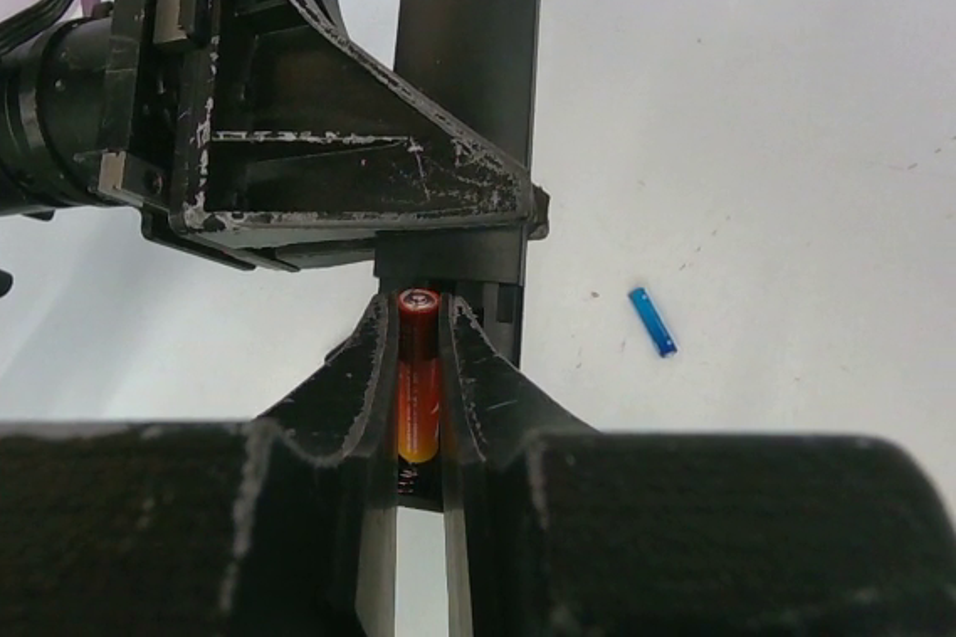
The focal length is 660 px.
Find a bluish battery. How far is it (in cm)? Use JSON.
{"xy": [651, 320], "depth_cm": 39.0}
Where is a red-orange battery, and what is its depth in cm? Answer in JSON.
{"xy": [419, 385], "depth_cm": 13.8}
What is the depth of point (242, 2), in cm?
18.0
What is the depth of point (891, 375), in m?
0.358
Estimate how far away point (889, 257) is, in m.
0.386
